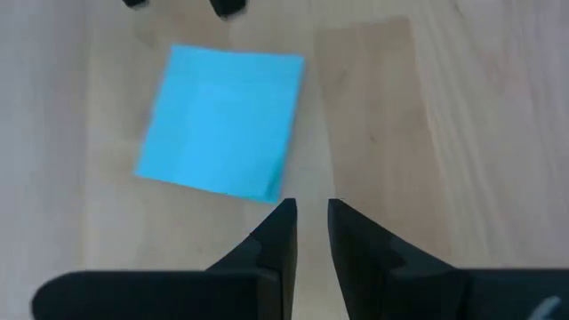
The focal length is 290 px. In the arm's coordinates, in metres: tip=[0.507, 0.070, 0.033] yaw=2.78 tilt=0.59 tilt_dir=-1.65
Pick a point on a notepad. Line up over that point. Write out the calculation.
Notepad: pixel (220, 124)
Spot straight below the gripper: (319, 215)
Gap right in the picture ≈ -0.047 m
Gap up in the picture ≈ 0.046 m
Picture right, in the arm's axes = (cos(yaw), sin(yaw)) = (cos(2.78), sin(2.78)) = (-0.935, 0.354)
Picture up, in the arm's axes = (-sin(yaw), cos(yaw)) = (-0.354, -0.935)
Move = gap right × picture right + gap up × picture up = -0.047 × (-0.935, 0.354) + 0.046 × (-0.354, -0.935) = (0.028, -0.060) m
New position = tip + move = (0.507, 0.070) + (0.028, -0.060) = (0.535, 0.010) m
Length of the move = √(0.028² + (-0.060)²) = 0.066 m
Lined up to begin with (within 0.02 m)? 0.066 ≥ 0.02, so no
